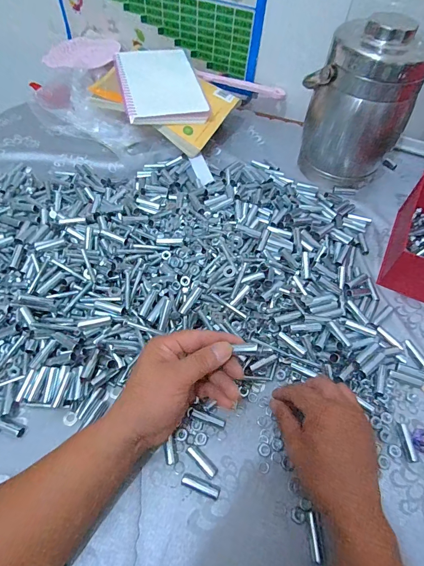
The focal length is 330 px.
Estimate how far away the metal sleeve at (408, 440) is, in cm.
36.5
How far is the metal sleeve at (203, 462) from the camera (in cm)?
34.8
